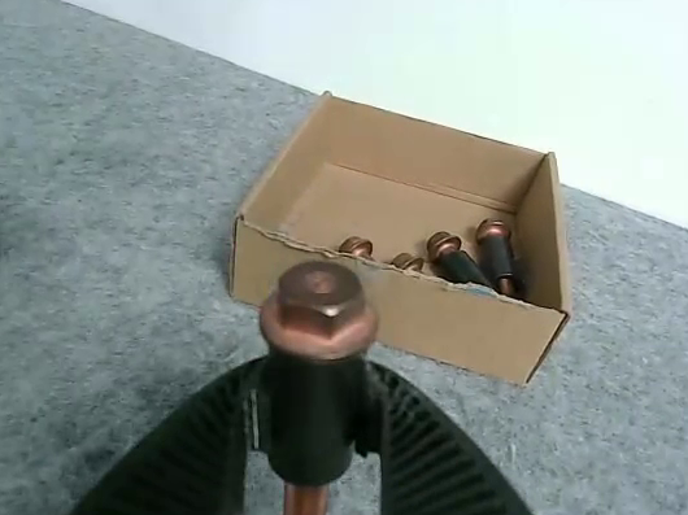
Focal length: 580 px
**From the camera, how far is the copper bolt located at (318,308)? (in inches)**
3.8 in

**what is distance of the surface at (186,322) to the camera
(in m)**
0.273 m

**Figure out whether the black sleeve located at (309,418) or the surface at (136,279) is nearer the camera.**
the black sleeve located at (309,418)

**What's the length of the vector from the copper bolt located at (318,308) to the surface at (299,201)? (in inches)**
10.5 in

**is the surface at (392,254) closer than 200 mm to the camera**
no

